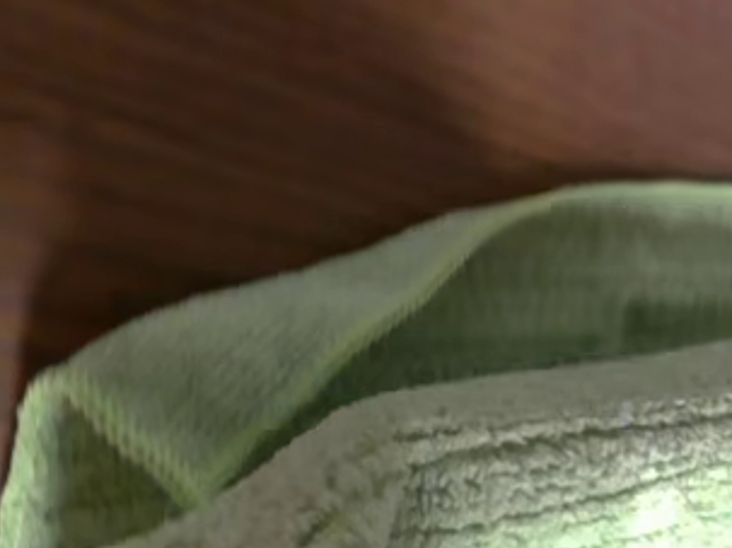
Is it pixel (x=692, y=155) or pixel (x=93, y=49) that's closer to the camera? pixel (x=93, y=49)
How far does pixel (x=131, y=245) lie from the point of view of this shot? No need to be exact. 6 inches
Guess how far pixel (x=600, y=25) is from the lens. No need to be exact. 8 inches
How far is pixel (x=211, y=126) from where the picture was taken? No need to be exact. 6 inches
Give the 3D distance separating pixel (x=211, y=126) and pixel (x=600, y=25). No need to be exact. 4 inches
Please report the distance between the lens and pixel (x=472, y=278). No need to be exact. 8 inches
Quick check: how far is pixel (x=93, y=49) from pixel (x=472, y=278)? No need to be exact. 4 inches
